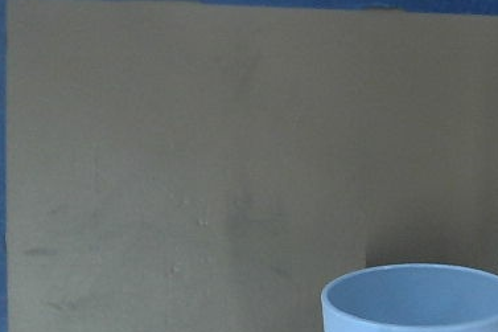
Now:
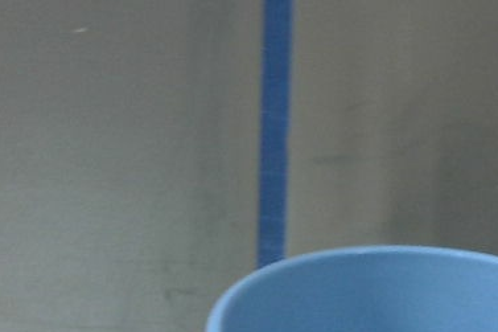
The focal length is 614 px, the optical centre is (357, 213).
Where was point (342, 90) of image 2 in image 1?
[44, 198]
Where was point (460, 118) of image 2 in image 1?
[137, 217]
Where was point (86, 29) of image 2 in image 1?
out of view
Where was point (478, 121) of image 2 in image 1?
[152, 219]
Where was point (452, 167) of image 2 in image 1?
[134, 254]
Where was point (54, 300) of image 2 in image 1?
out of view
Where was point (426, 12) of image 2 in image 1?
[104, 138]
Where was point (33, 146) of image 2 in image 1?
out of view
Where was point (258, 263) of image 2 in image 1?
out of view
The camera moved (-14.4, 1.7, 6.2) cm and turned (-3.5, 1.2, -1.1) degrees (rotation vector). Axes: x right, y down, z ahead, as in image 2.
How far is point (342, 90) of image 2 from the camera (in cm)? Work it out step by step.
Same point in image 1: (44, 198)
Lens distortion: small
Without the rotation = (44, 198) rotated by (3.5, -1.2, 1.1) degrees = (27, 154)
Shift in x = 27 - 342 = -315 px
Pixels from centre = 27 - 357 = -330 px
Depth = (focal length · move right - pixels from centre · move ahead) / shift = (614 · (-14.4) - (-330) · 6.2) / (-315) = (-8841.6 - (-2046)) / (-315) = -6795.6 / (-315) = 21.6 cm
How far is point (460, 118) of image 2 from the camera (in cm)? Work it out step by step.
Same point in image 1: (137, 217)
Lens distortion: small
Without the rotation = (137, 217) rotated by (3.5, -1.2, 1.1) degrees = (122, 175)
Shift in x = 122 - 460 = -338 px
Pixels from centre = 122 - 357 = -235 px
Depth = (focal length · move right - pixels from centre · move ahead) / shift = (614 · (-14.4) - (-235) · 6.2) / (-338) = (-8841.6 - (-1457)) / (-338) = -7384.6 / (-338) = 21.8 cm
